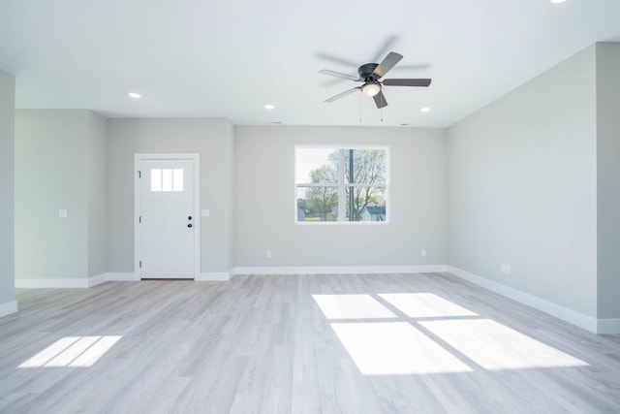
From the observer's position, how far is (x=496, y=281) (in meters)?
4.40

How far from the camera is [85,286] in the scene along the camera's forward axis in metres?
4.70

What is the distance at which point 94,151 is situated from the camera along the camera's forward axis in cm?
491

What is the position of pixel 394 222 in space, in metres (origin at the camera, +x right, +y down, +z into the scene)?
(1.56, 0.29, 5.79)

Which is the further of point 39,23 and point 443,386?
point 39,23

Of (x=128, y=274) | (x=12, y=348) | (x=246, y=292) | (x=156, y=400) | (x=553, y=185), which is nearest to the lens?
(x=156, y=400)

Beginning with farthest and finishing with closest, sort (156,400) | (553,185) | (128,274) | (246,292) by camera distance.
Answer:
(128,274) > (246,292) > (553,185) > (156,400)

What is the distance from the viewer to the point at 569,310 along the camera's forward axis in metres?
3.20

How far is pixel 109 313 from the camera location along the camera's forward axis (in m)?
3.50

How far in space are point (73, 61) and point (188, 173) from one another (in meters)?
2.25

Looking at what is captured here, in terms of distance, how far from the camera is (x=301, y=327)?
3.06 meters

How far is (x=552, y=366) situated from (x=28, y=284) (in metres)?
6.38

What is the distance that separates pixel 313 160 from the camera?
5.96 m

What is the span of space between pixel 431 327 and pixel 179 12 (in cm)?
353

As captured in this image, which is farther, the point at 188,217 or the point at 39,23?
the point at 188,217

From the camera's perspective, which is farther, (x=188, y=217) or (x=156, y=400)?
(x=188, y=217)

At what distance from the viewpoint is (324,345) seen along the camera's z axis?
263 centimetres

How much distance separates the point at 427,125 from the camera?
571 centimetres

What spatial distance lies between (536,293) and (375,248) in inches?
101

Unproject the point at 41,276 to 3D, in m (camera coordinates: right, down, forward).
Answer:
(-3.99, 1.03, 4.66)

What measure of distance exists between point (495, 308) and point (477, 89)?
270 cm

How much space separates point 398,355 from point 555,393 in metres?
0.97

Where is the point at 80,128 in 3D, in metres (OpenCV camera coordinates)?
(-3.46, -1.18, 4.74)
